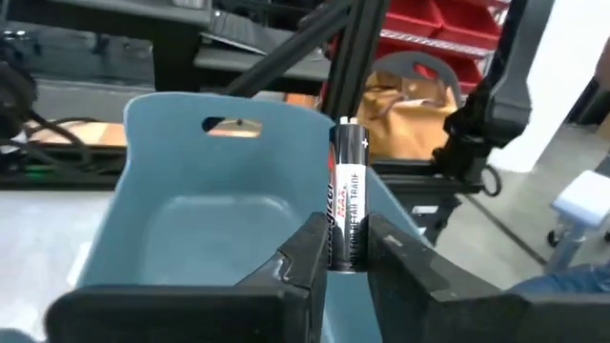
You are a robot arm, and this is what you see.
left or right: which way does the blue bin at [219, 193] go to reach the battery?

right

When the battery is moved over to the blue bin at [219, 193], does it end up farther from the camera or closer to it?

farther

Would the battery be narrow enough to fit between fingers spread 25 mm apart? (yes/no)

yes

